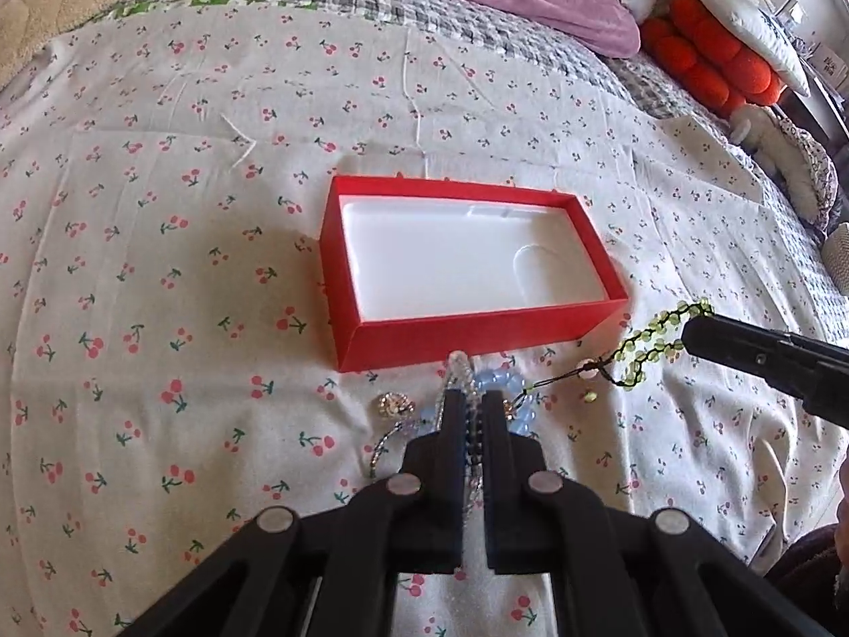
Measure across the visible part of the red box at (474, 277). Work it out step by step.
Actual span ≈ 10.6 cm
Edges: (464, 182), (482, 354)
Span in the image = √((482 - 464)² + (354 - 182)²) = 173 px
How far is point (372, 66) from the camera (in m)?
0.359
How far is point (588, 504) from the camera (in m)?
0.069
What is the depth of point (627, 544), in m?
0.061
